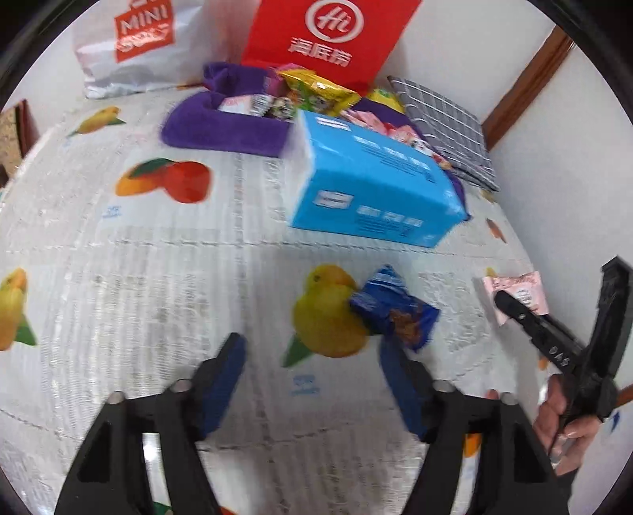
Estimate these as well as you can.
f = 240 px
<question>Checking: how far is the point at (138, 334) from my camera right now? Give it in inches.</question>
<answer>4.0 in.</answer>
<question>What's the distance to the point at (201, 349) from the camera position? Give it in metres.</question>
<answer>The point at (201, 349) sits about 0.112 m away.</answer>
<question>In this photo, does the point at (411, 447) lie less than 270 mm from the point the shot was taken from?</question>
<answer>Yes</answer>
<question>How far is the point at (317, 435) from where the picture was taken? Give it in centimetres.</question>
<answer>11.0 cm.</answer>
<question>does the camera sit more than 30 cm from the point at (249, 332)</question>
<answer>No</answer>
